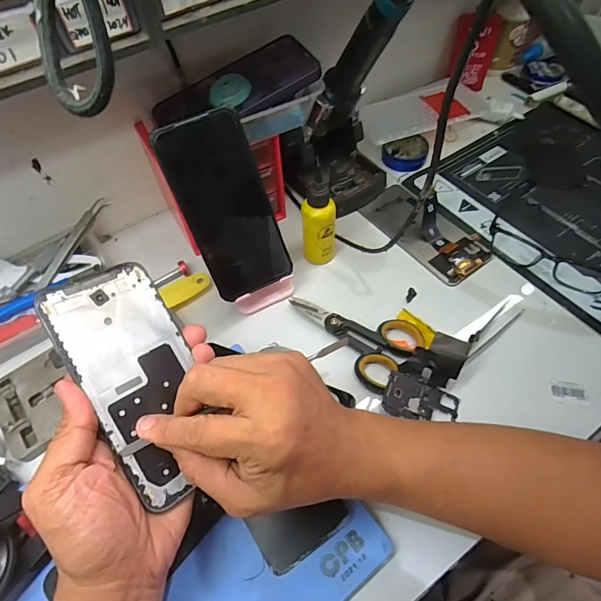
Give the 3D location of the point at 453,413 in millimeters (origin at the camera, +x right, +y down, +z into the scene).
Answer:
(137, 101, 359)

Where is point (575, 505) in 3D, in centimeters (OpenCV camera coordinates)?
(17.7, 13.2, 25.8)

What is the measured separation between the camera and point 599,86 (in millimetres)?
224

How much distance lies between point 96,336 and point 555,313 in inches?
16.72

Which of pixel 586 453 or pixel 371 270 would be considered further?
pixel 371 270

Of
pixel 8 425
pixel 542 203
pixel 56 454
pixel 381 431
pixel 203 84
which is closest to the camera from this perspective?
pixel 56 454

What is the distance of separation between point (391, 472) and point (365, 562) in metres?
0.093

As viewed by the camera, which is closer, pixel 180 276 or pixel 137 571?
pixel 137 571

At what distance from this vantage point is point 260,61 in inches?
16.53

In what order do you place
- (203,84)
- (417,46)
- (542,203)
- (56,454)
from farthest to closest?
1. (417,46)
2. (542,203)
3. (203,84)
4. (56,454)

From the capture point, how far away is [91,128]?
0.410m

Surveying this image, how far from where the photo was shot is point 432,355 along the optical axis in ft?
1.184

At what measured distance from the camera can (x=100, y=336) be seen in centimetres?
26.7

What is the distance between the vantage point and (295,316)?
41.6 centimetres

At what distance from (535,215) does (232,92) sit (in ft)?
1.242

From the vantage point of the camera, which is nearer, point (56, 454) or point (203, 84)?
point (56, 454)

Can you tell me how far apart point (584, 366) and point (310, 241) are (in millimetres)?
293

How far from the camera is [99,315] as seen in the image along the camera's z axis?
27.0 cm

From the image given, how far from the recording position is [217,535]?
307mm

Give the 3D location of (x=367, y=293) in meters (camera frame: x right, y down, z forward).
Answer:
(0.073, -0.008, 0.439)

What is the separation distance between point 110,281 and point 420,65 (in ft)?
1.880

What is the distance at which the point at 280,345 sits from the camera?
40.2cm

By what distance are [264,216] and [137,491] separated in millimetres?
246
